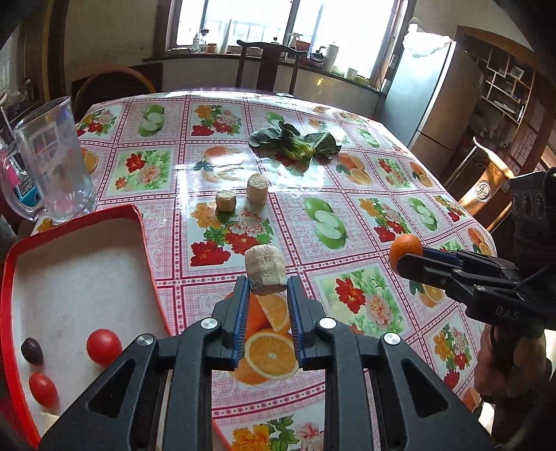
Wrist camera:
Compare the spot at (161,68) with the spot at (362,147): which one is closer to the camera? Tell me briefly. That would be the spot at (362,147).
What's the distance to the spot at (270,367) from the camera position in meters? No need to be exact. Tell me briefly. The depth is 0.15 m.
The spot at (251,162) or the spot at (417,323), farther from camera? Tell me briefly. The spot at (251,162), I'd say.
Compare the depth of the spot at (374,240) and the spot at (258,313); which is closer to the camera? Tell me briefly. The nearer one is the spot at (258,313).
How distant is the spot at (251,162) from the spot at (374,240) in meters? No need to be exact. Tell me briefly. Approximately 0.22 m.
